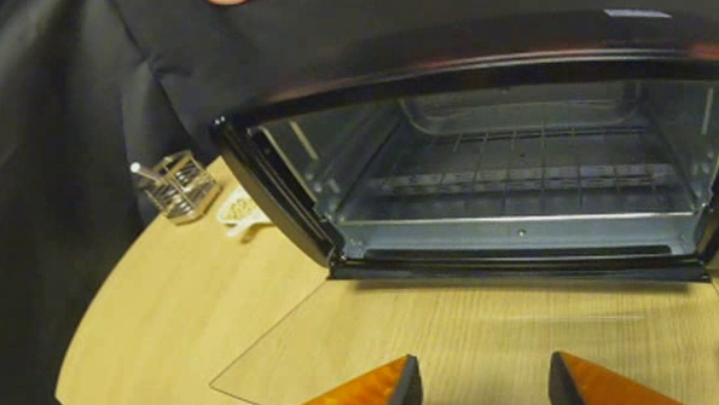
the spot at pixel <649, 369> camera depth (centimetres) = 16.8
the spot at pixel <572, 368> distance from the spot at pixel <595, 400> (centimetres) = 2.4
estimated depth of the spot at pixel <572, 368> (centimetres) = 10.8
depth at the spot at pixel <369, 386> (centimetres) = 12.0
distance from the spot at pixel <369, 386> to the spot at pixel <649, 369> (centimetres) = 17.8
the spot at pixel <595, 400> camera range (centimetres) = 8.4
